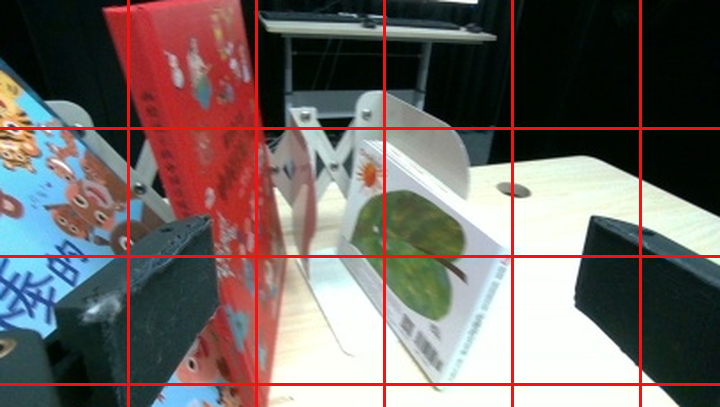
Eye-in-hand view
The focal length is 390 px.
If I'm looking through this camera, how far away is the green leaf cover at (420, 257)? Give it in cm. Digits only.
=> 29.1
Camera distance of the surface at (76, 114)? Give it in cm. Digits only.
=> 27.1
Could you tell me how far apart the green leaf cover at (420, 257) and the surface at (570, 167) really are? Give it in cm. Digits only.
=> 50.7
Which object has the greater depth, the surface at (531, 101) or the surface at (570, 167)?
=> surface at (531, 101)
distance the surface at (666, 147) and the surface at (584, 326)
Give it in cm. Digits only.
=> 134.1
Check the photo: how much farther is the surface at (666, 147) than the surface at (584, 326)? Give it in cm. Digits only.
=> 97.7
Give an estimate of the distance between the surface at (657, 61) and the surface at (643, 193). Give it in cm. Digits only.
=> 106.4
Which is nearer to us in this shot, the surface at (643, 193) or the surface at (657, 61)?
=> surface at (643, 193)
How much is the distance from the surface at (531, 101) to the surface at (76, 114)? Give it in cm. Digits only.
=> 167.8
